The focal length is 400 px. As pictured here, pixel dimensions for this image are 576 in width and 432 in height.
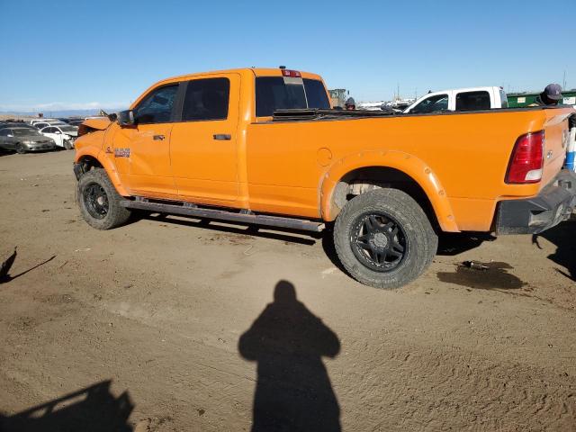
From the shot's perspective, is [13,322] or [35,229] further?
[35,229]

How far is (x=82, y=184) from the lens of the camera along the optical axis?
240 inches

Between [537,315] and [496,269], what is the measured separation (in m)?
0.99

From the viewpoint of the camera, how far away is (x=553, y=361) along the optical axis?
104 inches

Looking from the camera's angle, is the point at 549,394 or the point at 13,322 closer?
the point at 549,394

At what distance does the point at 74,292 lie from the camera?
3998 millimetres

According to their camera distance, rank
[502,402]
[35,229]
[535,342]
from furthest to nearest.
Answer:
[35,229] → [535,342] → [502,402]

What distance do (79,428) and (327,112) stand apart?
12.1 ft

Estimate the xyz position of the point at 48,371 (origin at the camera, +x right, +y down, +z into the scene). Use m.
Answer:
(-1.65, 1.07, 2.74)

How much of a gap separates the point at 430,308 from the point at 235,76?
323cm

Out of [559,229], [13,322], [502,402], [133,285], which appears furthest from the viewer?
[559,229]

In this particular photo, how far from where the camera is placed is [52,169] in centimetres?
1429

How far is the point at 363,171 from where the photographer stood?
152 inches

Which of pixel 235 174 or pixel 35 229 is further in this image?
pixel 35 229

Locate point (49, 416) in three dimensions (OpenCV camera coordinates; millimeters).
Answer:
(-1396, 1175, 2328)

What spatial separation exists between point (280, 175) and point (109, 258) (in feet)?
8.12

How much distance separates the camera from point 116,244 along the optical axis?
5.48 m

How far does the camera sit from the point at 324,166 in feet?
12.6

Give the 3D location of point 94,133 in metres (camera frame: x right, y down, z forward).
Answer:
(-2.94, -1.25, 6.02)

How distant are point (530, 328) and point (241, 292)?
2.45 metres

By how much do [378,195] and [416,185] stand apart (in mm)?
429

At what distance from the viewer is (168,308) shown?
3.59 metres

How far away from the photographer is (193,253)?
499 centimetres
